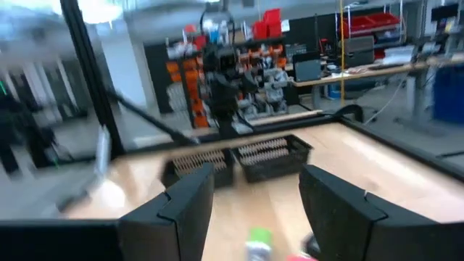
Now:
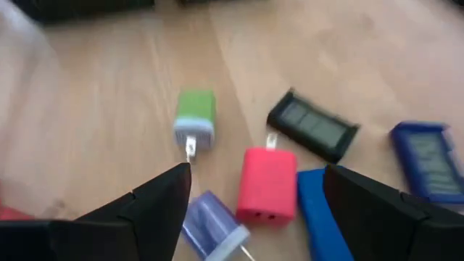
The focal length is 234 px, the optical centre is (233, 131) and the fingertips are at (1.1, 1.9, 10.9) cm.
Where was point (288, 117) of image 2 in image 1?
[313, 245]
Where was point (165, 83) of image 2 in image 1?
[240, 226]
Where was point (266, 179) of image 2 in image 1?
out of view
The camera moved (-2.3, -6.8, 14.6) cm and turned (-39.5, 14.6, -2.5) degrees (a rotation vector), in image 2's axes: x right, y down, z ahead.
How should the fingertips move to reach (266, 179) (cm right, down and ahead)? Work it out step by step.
Match in image 1: out of view, so can't triangulate
Depth ≈ 12.7 cm
Right of the camera = (x - centre x) · depth / focal length = (266 - 233) · 12.7 / 234 = 1.8 cm
Down from the camera = (y - centre y) · depth / focal length = (179 - 131) · 12.7 / 234 = 2.6 cm
Offset = (right, down, depth) - fingertips = (1.8, 2.6, 12.7) - (1.1, 1.9, 10.9) = (0.7, 0.7, 1.8) cm
Would closing now pinch that exact spot? maybe
